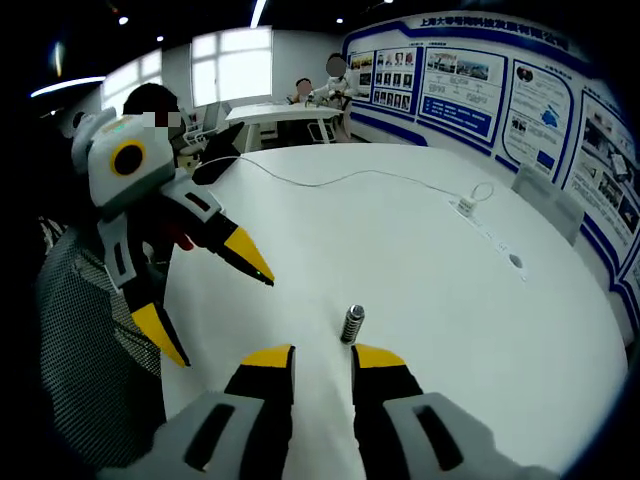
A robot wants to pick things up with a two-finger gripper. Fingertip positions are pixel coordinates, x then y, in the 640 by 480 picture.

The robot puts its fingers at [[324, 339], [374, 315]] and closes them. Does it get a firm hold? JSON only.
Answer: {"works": true}

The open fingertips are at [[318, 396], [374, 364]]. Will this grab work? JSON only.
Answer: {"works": false, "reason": "misses"}

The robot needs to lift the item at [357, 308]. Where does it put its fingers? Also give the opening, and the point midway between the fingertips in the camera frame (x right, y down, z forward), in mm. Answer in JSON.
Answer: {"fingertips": [[336, 335], [366, 319]], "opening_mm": 33, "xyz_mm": [26, 74, 184]}

